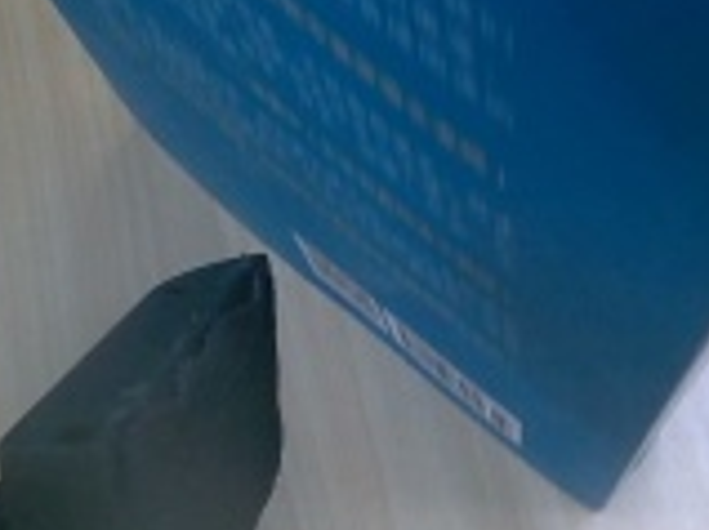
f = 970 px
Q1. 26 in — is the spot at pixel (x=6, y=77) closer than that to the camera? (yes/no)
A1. Yes.

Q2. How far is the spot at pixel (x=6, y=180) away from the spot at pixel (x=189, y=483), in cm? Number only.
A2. 25

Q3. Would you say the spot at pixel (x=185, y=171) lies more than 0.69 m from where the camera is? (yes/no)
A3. No.

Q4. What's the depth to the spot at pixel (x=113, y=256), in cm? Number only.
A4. 29

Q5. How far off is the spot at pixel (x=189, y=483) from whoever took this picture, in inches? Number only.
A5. 3

